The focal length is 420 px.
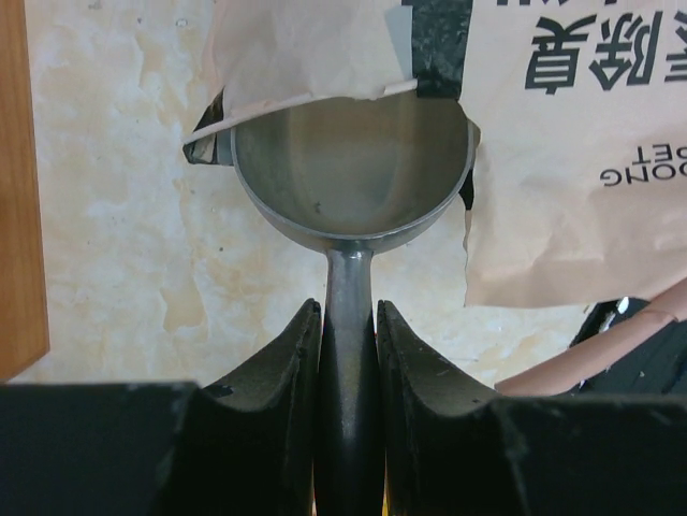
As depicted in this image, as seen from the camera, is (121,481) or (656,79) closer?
(121,481)

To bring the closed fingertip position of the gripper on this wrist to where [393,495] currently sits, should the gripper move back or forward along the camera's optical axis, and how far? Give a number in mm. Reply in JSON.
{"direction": "back", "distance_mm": 52}

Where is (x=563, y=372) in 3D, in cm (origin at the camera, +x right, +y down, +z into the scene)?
(7.4, 3.9, 14.3)

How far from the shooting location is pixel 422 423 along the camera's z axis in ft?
0.203

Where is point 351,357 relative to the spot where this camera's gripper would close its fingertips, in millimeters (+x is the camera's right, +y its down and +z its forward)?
(0, 8, -33)

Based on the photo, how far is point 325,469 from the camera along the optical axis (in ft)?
0.343

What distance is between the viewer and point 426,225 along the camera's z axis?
5.30 inches

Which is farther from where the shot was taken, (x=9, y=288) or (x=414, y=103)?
(x=9, y=288)

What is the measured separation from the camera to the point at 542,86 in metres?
0.137

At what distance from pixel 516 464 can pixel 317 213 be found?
126 millimetres

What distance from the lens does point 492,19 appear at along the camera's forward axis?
4.88 inches

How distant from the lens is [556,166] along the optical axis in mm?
146

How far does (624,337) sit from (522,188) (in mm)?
62

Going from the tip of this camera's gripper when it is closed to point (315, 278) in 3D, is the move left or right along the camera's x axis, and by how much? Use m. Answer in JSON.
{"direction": "left", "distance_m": 0.022}

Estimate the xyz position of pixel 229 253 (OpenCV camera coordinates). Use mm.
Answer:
(-74, -3, 261)

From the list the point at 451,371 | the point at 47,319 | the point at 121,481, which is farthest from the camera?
the point at 47,319

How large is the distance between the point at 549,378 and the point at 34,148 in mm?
293

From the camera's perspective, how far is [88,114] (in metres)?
0.239

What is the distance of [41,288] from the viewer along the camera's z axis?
0.265 metres

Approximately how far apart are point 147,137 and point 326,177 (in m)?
0.141

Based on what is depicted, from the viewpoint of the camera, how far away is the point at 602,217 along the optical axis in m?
0.148

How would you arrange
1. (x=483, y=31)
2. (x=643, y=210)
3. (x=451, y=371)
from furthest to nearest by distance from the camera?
(x=643, y=210), (x=483, y=31), (x=451, y=371)

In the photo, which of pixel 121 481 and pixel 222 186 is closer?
pixel 121 481

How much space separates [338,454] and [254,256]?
0.568ft

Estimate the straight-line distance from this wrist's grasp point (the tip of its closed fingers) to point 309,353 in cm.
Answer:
4.9

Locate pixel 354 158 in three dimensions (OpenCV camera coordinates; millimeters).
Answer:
(2, -39, 162)

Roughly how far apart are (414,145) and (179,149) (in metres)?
0.151
